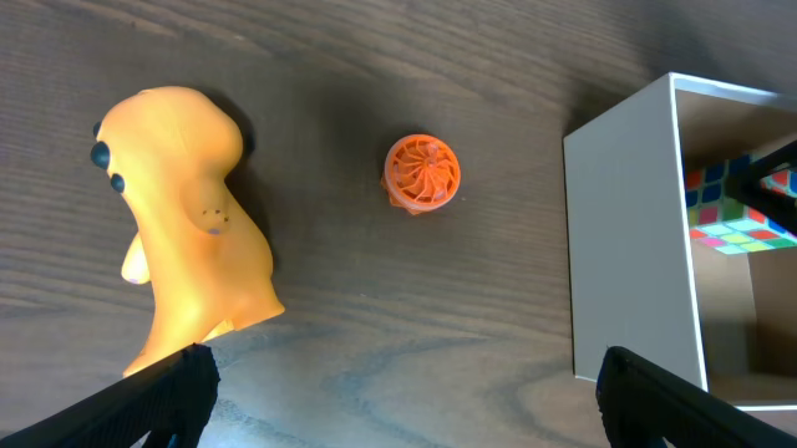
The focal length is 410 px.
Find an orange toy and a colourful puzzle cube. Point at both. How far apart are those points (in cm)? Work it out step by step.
Orange toy: pixel (421, 166), depth ≈ 26.5 cm
Colourful puzzle cube: pixel (729, 225), depth ≈ 29.8 cm
Difference in the image plane ≈ 23.4 cm
Depth difference = 29.8 − 26.5 = 3.3 cm
Straight-line distance = √(difference in the image plane² + depth difference²) = √(23.4² + 3.3²) = 23.6 cm
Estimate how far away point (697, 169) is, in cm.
32.7
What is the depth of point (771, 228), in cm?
28.6
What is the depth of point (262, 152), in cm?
26.8
